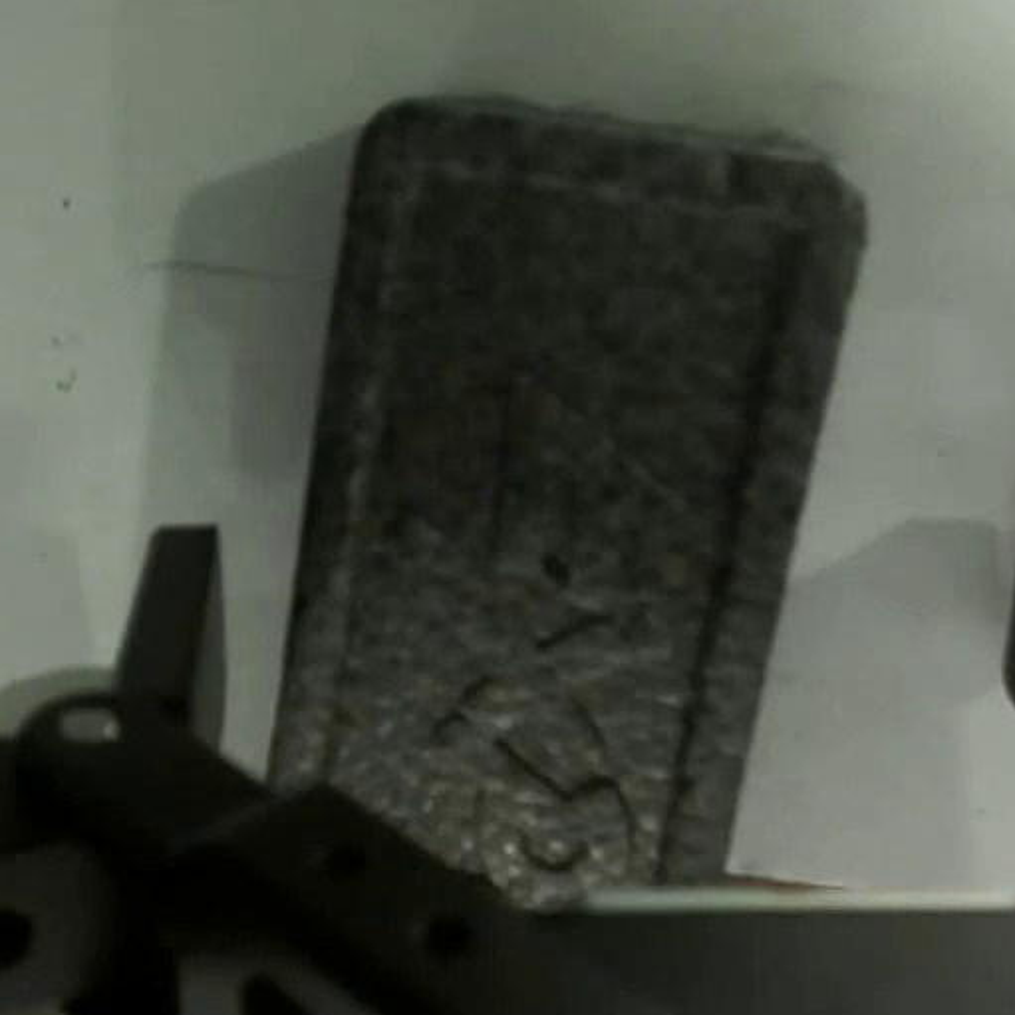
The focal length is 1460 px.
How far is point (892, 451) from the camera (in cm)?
16.5
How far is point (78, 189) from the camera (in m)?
0.18
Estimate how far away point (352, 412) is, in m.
0.14
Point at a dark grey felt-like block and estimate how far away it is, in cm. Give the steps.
Location: (598, 269)
Opposite edges: (312, 472), (792, 541)
Size in pixels = sqrt((792 - 312)**2 + (541 - 472)**2) = 485 px
Physical size ~ 4.7 cm
Distance from the camera = focal length * physical size / size in pixels = 1460 * 4.7 / 485 = 14.1 cm
